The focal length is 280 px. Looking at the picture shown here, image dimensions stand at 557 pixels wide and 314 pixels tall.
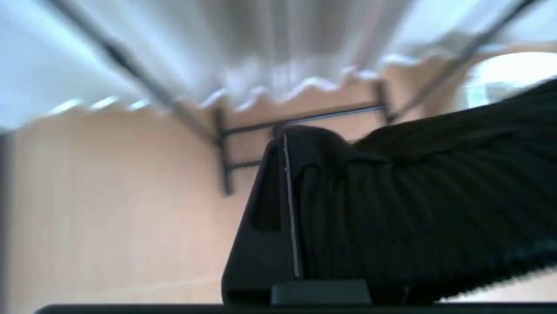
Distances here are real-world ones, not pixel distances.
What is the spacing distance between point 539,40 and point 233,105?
1416mm

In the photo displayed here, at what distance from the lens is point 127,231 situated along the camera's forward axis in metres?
1.249

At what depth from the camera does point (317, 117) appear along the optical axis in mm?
1290

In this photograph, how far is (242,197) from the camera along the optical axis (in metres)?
1.247

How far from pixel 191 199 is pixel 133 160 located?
34.2 centimetres

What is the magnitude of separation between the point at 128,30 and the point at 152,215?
2.563ft

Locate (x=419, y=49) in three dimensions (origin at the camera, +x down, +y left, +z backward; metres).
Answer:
(-0.445, -0.600, -1.170)

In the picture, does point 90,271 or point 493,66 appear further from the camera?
point 90,271

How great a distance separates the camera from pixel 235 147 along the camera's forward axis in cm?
129.1

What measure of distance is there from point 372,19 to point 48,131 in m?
1.541

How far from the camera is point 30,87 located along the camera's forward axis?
3.558 ft

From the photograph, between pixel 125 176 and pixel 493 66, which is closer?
pixel 493 66

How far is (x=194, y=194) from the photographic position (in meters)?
1.266

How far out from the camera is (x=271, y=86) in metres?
1.213

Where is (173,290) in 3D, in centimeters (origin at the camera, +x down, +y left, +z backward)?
(56.1, 42.8, -118.8)

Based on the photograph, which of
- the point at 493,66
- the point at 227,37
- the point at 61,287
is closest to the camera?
the point at 227,37

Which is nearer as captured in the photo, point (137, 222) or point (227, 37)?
point (227, 37)

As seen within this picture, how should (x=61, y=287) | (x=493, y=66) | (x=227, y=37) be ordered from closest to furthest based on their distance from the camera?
(x=227, y=37), (x=493, y=66), (x=61, y=287)

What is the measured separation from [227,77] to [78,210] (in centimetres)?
92.9

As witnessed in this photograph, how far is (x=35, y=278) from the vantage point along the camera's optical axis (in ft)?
4.013

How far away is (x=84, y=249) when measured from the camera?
1.242 meters

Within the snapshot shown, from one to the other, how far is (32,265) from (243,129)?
1102 millimetres

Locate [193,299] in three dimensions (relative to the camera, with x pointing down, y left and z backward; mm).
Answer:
(595, 340, -1175)
